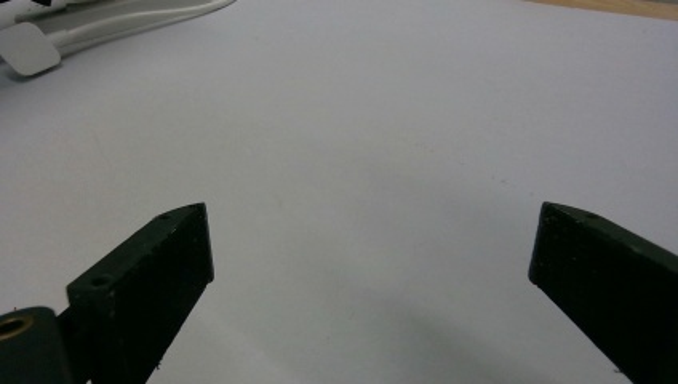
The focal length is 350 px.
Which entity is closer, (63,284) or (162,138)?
(63,284)

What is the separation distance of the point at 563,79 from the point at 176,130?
0.27 metres

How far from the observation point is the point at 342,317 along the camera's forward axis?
0.14 meters

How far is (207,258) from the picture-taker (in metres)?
0.09

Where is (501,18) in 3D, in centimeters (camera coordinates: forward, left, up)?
(30.7, -14.5, 15.4)

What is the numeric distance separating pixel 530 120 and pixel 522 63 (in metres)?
0.07

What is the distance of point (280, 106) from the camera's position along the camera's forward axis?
0.801 feet

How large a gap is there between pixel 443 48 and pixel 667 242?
19.7 cm

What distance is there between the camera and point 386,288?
148mm

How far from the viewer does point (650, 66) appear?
0.24 m

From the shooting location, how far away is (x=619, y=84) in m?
0.23

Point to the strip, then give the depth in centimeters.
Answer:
[27,48], 30.3 centimeters

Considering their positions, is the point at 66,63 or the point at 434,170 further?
the point at 66,63

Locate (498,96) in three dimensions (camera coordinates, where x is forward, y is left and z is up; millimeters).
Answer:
(232, -107, 63)

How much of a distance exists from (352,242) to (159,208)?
4.25 inches

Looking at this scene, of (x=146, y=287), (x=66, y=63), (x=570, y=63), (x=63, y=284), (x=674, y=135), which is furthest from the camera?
(x=66, y=63)

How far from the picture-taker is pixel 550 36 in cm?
27.9

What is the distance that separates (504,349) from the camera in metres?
0.13
